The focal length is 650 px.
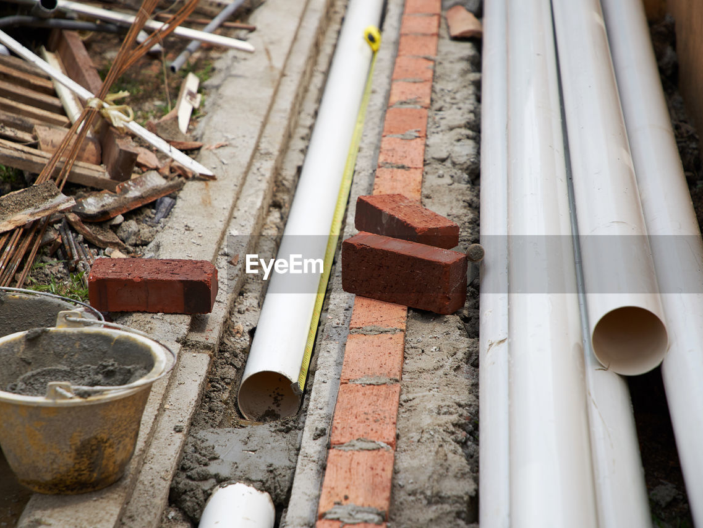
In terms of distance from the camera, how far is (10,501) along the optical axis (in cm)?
208

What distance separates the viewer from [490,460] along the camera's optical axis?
1993 mm

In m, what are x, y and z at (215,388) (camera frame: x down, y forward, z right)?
(0.52, 2.73, -0.57)

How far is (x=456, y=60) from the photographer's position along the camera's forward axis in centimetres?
451

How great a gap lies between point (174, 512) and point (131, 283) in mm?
930

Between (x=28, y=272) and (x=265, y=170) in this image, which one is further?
(x=265, y=170)

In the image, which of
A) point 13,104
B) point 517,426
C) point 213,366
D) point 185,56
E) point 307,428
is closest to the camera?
point 517,426

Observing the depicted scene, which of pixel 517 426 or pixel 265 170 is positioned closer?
pixel 517 426

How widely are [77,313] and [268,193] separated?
67.5 inches

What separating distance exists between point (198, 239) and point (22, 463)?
4.86 ft

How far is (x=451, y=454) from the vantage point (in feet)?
6.95

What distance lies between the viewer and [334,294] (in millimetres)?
2904

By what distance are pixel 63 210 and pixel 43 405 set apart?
1489 mm

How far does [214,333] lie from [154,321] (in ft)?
0.85

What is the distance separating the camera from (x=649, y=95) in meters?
3.21

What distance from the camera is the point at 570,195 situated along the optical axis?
2774mm

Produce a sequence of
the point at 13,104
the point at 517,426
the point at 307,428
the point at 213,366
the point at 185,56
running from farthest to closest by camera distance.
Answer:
the point at 185,56
the point at 13,104
the point at 213,366
the point at 307,428
the point at 517,426

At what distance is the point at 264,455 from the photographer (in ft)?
7.87

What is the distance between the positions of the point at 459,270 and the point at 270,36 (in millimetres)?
3205

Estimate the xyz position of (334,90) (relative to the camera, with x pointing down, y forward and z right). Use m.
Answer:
(-1.15, 4.29, -0.11)

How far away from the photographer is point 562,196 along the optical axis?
2680mm

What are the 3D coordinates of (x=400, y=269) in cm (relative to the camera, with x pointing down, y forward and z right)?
(2, 259, 20)

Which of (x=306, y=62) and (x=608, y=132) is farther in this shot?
(x=306, y=62)
